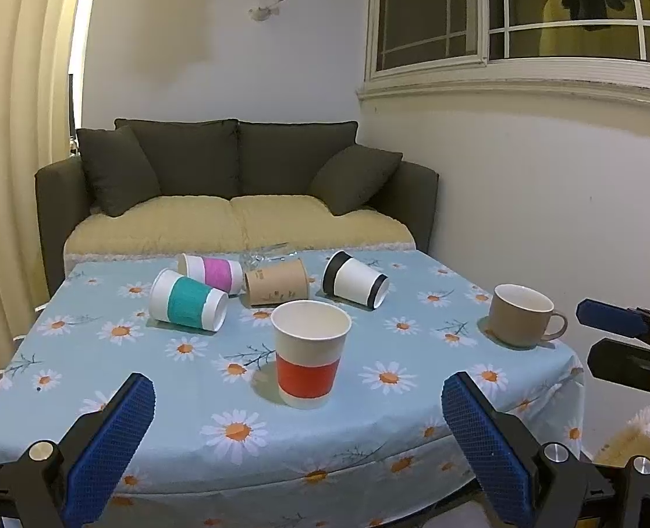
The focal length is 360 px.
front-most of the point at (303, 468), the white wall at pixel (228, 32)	The point at (303, 468)
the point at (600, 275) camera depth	65.7 centimetres
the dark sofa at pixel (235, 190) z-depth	149.4 centimetres
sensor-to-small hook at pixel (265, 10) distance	137.4 centimetres
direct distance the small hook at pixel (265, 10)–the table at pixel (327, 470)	177.9 centimetres
